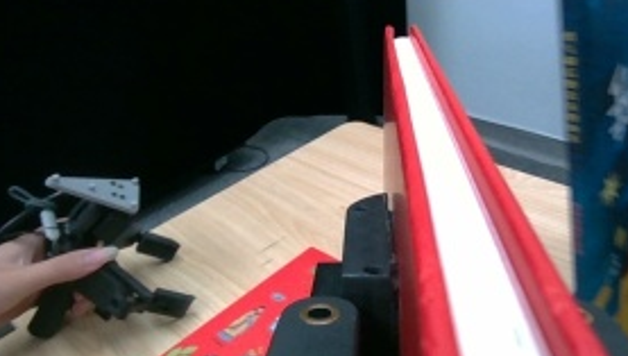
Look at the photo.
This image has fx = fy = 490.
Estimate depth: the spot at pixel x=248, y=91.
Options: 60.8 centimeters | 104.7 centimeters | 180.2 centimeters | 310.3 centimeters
180.2 centimeters
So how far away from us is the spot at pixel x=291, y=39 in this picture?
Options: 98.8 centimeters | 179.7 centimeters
179.7 centimeters
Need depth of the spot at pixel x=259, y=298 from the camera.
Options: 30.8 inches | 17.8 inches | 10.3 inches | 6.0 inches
17.8 inches
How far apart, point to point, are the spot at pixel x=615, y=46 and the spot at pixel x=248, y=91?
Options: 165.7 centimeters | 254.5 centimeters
165.7 centimeters
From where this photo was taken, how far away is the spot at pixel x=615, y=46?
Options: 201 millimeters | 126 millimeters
201 millimeters
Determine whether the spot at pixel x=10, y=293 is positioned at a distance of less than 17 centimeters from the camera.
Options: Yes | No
No
